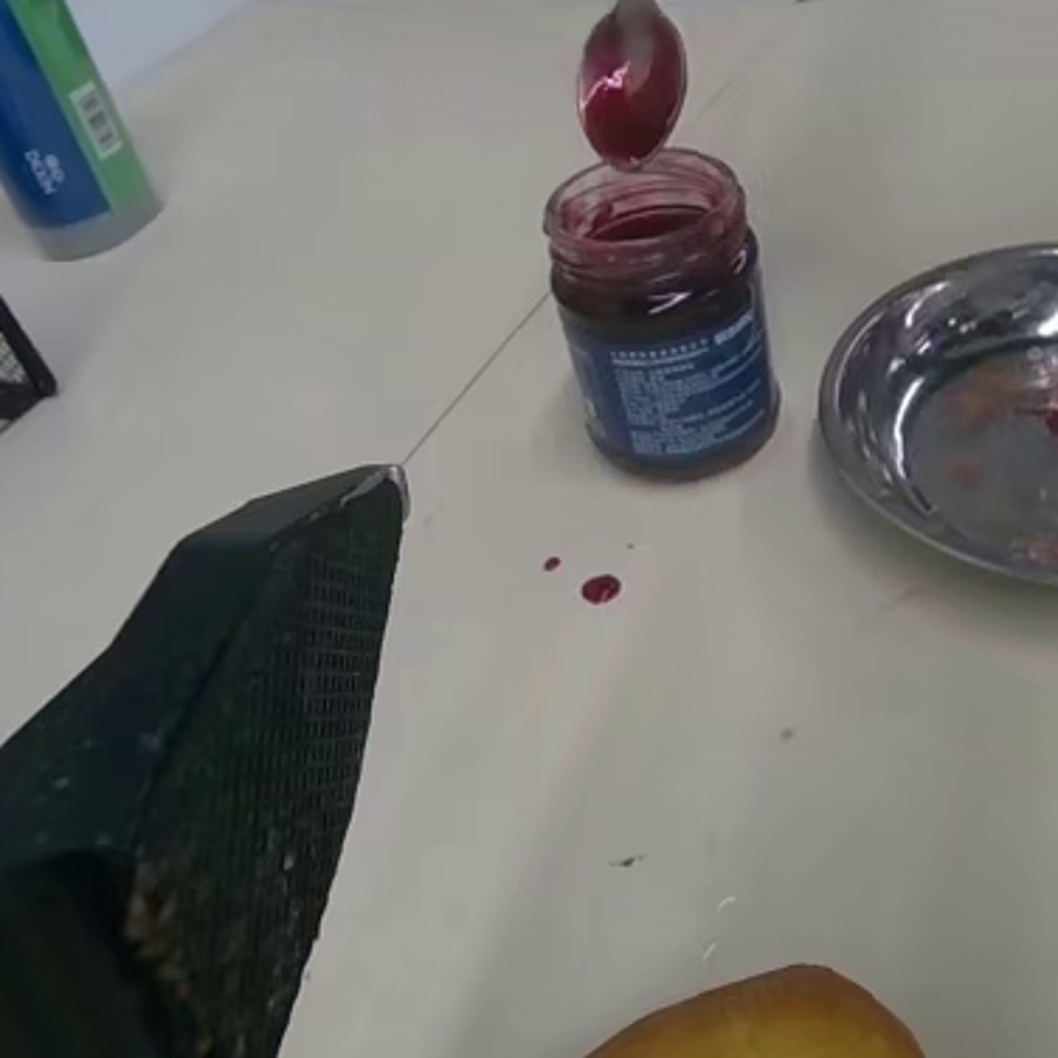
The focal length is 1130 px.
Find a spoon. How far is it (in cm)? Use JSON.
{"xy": [651, 97], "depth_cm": 27.8}
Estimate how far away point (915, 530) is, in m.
0.27
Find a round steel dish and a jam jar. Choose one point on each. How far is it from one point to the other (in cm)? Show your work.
Round steel dish: pixel (1020, 400), depth ≈ 32.0 cm
Jam jar: pixel (651, 246), depth ≈ 27.8 cm
Offset across the image ≈ 11.1 cm
Depth offset = 32.0 − 27.8 = 4.2 cm
Total distance = √(offset across the image² + depth offset²) = √(11.1² + 4.2²) = 11.9 cm
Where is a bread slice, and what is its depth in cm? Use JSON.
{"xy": [800, 1014], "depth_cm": 18.1}
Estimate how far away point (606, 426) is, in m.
0.32
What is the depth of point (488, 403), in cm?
36.3
